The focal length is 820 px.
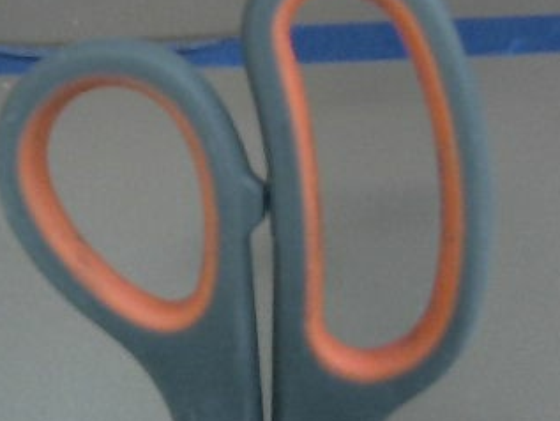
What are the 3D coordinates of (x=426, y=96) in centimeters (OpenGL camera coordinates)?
(3.7, 2.9, -21.3)

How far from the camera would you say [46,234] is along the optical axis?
160 mm

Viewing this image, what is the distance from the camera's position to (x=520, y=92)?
0.22 metres

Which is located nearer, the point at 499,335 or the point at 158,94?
the point at 158,94

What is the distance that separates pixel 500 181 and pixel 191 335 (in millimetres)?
122

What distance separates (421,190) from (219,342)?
0.10m

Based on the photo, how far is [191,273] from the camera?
0.23m

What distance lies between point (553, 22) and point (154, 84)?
0.361 ft

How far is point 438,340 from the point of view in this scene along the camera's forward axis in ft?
0.76

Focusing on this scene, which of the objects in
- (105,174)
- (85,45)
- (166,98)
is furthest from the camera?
(105,174)

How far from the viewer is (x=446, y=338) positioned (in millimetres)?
234

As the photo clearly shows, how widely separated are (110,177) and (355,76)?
0.07 m

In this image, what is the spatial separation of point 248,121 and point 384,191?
0.04m

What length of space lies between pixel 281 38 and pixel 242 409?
0.09 metres

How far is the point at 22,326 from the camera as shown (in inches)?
8.78

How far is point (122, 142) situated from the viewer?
21.4 cm

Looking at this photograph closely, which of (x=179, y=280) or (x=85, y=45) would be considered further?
(x=179, y=280)

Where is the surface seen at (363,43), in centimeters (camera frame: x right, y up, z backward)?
(2.2, 4.4, -21.6)

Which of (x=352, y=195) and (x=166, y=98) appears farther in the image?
(x=352, y=195)

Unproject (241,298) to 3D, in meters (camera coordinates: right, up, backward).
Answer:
(-0.006, -0.014, -0.136)

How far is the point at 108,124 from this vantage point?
8.36 inches

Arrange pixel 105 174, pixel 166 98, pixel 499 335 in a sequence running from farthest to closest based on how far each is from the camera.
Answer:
pixel 499 335
pixel 105 174
pixel 166 98

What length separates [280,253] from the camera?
141 millimetres
